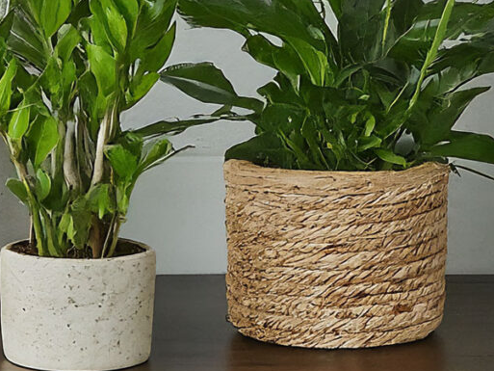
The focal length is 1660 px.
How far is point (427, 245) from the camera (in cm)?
147.5
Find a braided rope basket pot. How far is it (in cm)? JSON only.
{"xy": [335, 254], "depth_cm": 144.6}
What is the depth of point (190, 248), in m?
1.768
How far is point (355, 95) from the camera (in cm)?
145.0
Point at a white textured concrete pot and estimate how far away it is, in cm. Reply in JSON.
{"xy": [76, 310], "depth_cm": 139.0}
